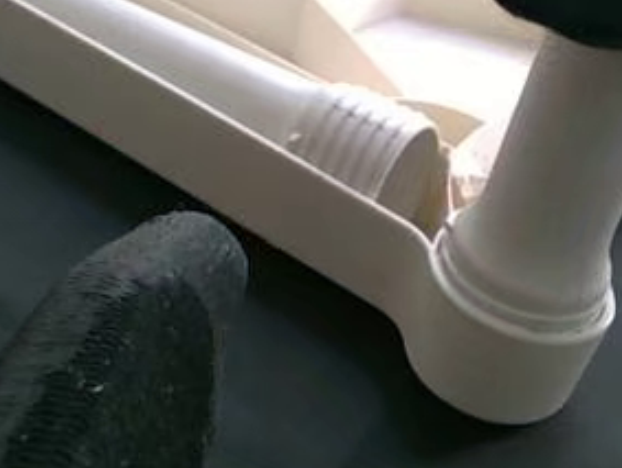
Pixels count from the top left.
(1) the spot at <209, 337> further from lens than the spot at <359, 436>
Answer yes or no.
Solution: No
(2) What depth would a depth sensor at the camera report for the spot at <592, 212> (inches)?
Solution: 8.4 in
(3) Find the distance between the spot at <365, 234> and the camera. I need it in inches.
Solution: 10.3 in
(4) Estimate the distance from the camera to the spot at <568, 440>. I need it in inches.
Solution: 9.9 in
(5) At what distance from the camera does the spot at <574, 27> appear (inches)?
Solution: 6.6 in
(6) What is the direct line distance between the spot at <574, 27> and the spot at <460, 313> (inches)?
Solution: 3.6 in
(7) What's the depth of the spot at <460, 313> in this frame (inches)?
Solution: 9.3 in
